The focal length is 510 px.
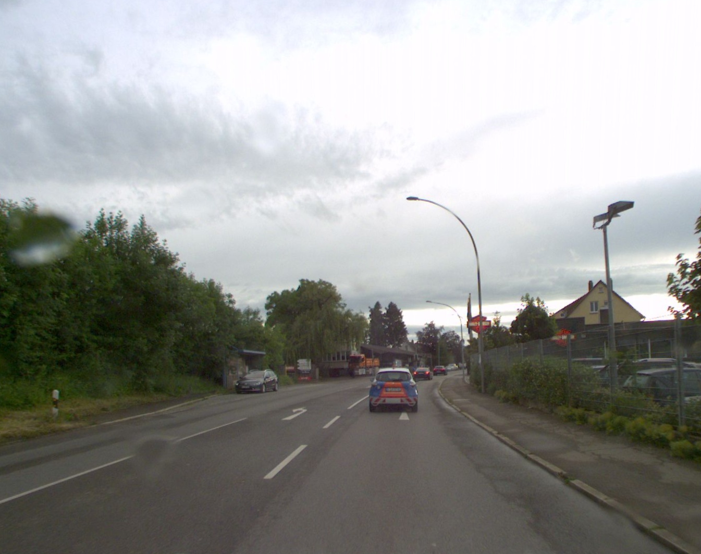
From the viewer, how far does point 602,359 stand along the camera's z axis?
31.5ft

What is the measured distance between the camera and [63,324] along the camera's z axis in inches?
795

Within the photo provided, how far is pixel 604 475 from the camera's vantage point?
19.8 feet

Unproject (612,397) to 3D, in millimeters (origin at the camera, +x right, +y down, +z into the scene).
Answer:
(5504, 2498, 10071)

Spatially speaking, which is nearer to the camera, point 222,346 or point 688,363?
point 688,363

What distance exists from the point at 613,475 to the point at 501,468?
5.02ft

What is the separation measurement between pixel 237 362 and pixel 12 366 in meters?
19.9

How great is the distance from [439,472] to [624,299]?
2565 inches

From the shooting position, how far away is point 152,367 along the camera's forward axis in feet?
86.8

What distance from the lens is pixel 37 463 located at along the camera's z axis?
847 cm

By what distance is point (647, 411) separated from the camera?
8994 mm

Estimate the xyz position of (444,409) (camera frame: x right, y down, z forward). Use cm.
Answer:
(330, 460, 1704)

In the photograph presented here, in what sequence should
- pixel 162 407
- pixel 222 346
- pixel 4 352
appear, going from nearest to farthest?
pixel 4 352 → pixel 162 407 → pixel 222 346

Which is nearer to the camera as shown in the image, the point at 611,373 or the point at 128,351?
the point at 611,373

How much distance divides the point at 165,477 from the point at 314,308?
2686 inches

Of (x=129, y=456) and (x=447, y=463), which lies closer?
(x=447, y=463)

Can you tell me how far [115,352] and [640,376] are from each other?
868 inches

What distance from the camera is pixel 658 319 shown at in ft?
27.7

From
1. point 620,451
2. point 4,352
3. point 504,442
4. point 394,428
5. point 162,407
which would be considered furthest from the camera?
point 162,407

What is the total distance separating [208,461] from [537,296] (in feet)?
74.7

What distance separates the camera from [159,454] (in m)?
8.95

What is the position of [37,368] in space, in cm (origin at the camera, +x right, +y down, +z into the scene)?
(-1075, 319, 1770)

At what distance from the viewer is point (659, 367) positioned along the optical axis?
8333 mm
